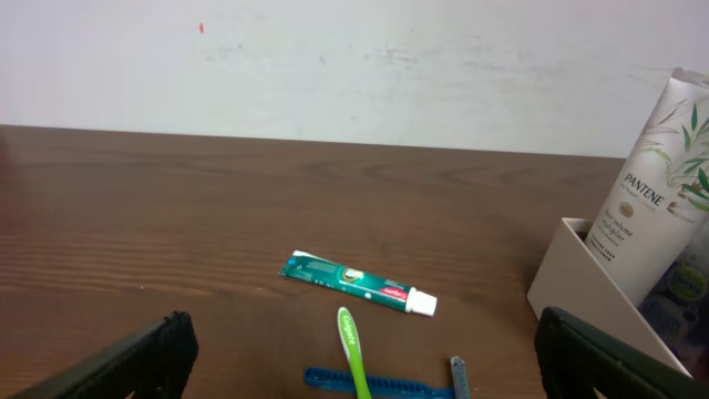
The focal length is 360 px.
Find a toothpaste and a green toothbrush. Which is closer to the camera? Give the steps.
Toothpaste: pixel (308, 267), depth ≈ 33.6 cm
Green toothbrush: pixel (346, 321), depth ≈ 28.0 cm
Depths: 28.0 < 33.6
Answer: green toothbrush
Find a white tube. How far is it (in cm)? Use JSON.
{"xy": [654, 214], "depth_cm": 22.2}
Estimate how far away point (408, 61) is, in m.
0.55
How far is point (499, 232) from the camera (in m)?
0.43
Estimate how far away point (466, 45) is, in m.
0.54
